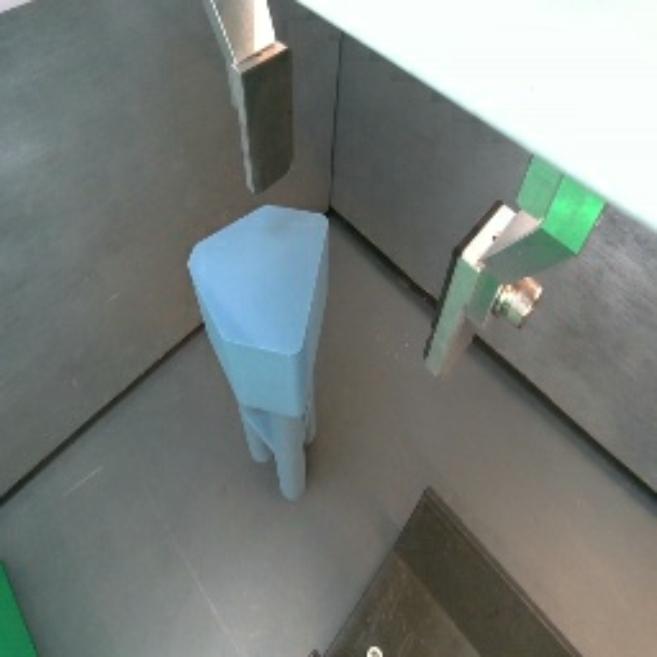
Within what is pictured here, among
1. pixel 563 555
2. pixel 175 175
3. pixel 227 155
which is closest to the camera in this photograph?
pixel 563 555

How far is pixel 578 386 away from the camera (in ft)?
0.97

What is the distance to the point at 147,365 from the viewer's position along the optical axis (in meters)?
0.32

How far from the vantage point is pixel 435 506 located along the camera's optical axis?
246 millimetres

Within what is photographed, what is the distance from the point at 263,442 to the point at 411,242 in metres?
0.19

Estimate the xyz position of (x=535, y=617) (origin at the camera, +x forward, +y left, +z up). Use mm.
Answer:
(217, -117, -117)

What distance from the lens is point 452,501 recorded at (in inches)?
11.11

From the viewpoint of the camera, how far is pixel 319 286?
0.602ft

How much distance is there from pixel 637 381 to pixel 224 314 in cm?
28.5

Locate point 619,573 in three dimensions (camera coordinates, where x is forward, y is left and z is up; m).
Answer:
(0.260, -0.195, -0.119)

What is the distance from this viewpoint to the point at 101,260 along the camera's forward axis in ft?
1.00

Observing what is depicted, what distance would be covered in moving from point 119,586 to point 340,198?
30.8cm

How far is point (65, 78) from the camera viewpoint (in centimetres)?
28.7

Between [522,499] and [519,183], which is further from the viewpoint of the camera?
[519,183]

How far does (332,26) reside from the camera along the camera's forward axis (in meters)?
0.40

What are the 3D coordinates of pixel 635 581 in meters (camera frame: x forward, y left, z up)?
(0.258, -0.203, -0.121)

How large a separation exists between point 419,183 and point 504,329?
0.401 ft

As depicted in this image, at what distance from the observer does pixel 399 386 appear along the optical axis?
1.065ft

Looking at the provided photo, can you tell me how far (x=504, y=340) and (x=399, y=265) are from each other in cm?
10.4

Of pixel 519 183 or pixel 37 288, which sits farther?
pixel 519 183

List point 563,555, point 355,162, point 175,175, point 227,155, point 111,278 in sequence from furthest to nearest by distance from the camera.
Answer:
point 355,162, point 227,155, point 175,175, point 111,278, point 563,555

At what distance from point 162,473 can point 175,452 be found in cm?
1.4

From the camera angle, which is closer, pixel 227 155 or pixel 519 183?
pixel 519 183
